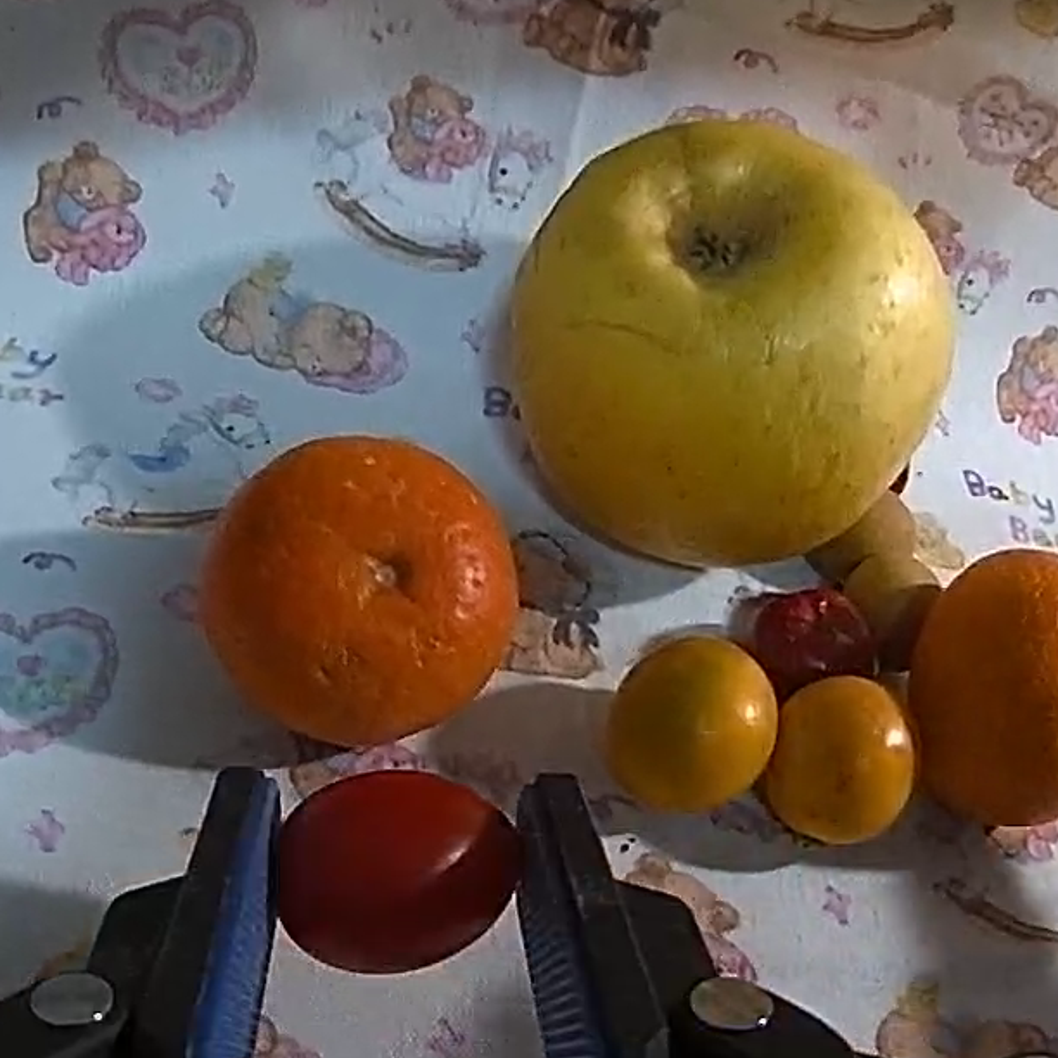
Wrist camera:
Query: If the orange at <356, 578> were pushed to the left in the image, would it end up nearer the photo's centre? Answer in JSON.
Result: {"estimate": "no"}
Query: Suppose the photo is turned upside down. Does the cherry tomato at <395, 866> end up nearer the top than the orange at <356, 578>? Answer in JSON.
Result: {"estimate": "yes"}
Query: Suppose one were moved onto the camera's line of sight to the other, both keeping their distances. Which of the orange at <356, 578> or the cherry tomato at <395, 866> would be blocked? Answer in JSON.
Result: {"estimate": "the orange"}
